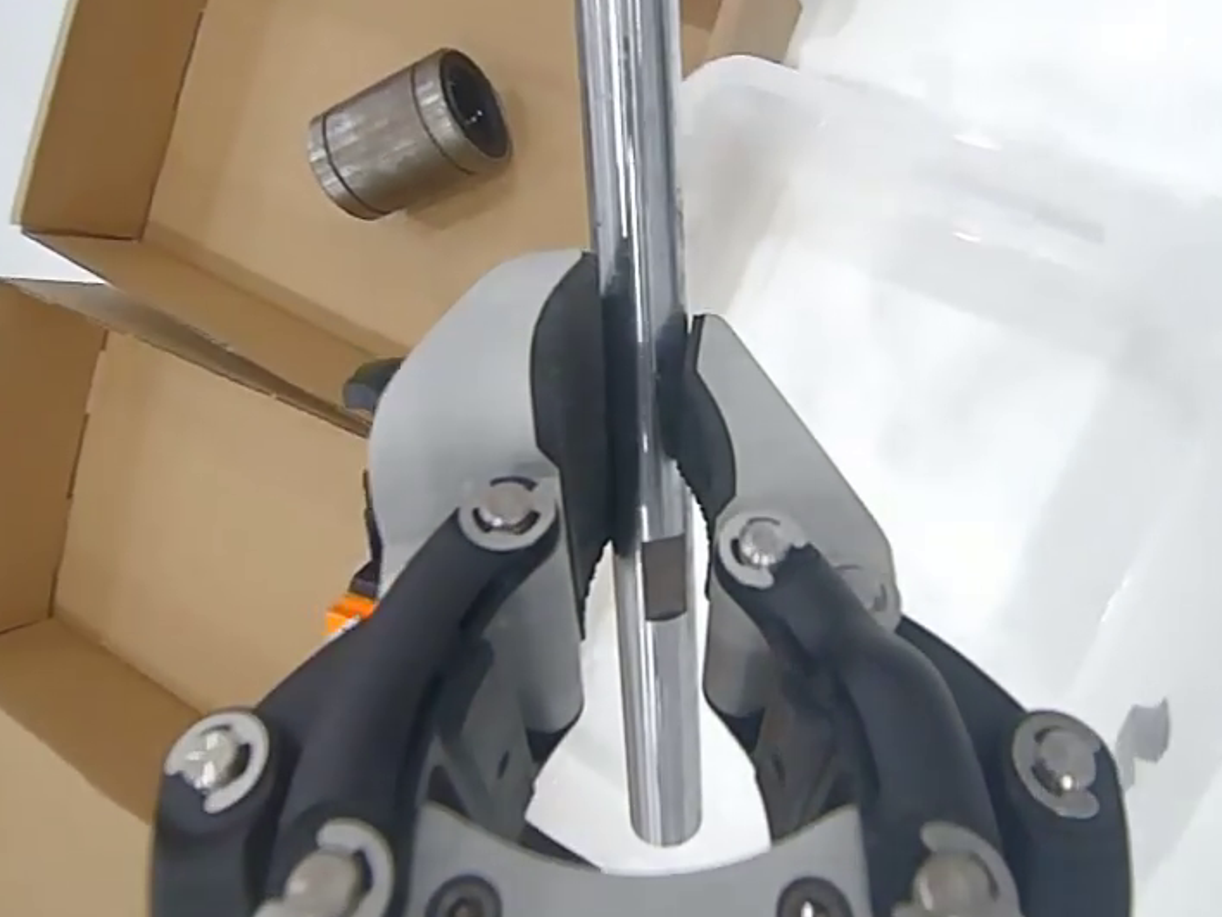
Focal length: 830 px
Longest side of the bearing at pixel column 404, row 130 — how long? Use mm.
85 mm.
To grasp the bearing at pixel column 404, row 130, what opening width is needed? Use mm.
52 mm.
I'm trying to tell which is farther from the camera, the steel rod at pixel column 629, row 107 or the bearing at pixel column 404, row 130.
The bearing.
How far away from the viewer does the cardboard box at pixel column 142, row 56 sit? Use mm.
410 mm.
